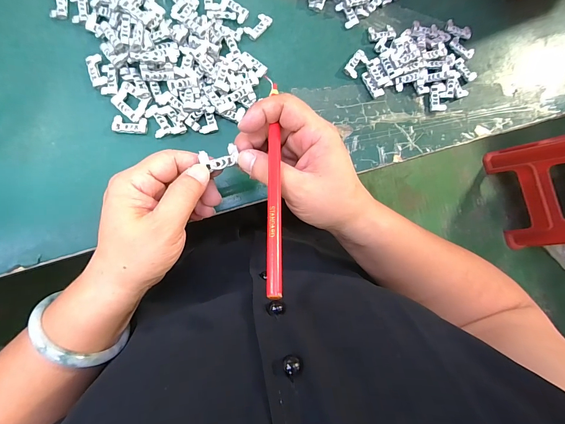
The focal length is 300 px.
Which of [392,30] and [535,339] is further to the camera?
[392,30]

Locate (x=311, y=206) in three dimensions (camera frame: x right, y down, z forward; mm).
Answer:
(21, -4, 210)

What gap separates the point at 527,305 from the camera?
0.28 metres

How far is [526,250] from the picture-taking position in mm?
1183

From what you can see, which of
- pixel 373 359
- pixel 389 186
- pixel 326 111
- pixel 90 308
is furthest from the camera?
pixel 389 186

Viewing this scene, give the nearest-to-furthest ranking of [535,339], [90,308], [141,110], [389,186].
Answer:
[90,308] < [535,339] < [141,110] < [389,186]

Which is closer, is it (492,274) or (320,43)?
(492,274)

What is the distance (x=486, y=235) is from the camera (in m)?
1.17

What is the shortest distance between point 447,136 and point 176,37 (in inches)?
12.13

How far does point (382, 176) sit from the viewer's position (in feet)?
3.62

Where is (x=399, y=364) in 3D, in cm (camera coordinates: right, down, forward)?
(6.4, 8.4, 16.9)

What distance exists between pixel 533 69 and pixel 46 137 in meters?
0.54

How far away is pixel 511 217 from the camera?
3.845ft

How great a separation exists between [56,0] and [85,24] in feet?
0.12

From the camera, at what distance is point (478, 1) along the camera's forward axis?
1.189ft

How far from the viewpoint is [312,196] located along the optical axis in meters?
0.21

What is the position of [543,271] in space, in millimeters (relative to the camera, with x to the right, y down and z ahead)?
(1046, 237, 1227)

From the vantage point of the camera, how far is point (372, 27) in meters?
0.33

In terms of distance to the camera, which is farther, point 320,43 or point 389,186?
point 389,186

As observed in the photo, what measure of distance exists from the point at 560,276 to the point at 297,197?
1544 mm

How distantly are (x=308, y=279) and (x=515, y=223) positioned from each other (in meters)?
1.27

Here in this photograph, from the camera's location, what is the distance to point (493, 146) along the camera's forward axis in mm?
1183

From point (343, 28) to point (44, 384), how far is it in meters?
0.41
